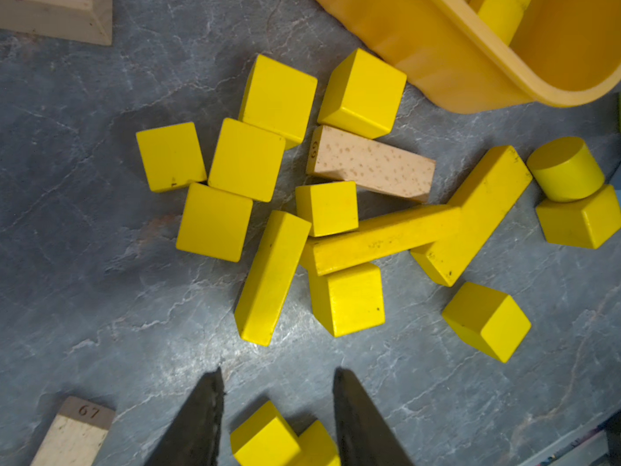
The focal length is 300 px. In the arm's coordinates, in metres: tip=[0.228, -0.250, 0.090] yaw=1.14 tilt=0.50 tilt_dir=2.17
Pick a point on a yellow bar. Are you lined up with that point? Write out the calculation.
Yellow bar: at (395, 232)
Going straight down, the gripper lands at: (244, 330)
Error right in the picture ≈ 0.080 m
Error up in the picture ≈ 0.041 m
Picture right, in the arm's axes = (cos(yaw), sin(yaw)) = (cos(1.14), sin(1.14)) = (0.418, 0.909)
Picture up, in the arm's axes = (-sin(yaw), cos(yaw)) = (-0.909, 0.418)
Move = error right · picture right + error up · picture up = 0.080 · (0.418, 0.909) + 0.041 · (-0.909, 0.418) = (-0.004, 0.090) m
New position = tip + move = (0.228, -0.250) + (-0.004, 0.090) = (0.224, -0.160) m
Length of the move = √((-0.004)² + 0.090²) = 0.090 m
Lined up (within 0.02 m)? 0.090 ≥ 0.02, so no
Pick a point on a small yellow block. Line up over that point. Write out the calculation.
Small yellow block: at (363, 97)
Going straight down, the gripper lands at: (244, 330)
Error right in the picture ≈ 0.058 m
Error up in the picture ≈ 0.105 m
Picture right, in the arm's axes = (cos(yaw), sin(yaw)) = (cos(1.14), sin(1.14)) = (0.418, 0.909)
Picture up, in the arm's axes = (-sin(yaw), cos(yaw)) = (-0.909, 0.418)
Move = error right · picture right + error up · picture up = 0.058 · (0.418, 0.909) + 0.105 · (-0.909, 0.418) = (-0.071, 0.097) m
New position = tip + move = (0.228, -0.250) + (-0.071, 0.097) = (0.157, -0.153) m
Length of the move = √((-0.071)² + 0.097²) = 0.120 m
Lined up already (within 0.02 m)? 0.120 ≥ 0.02, so no
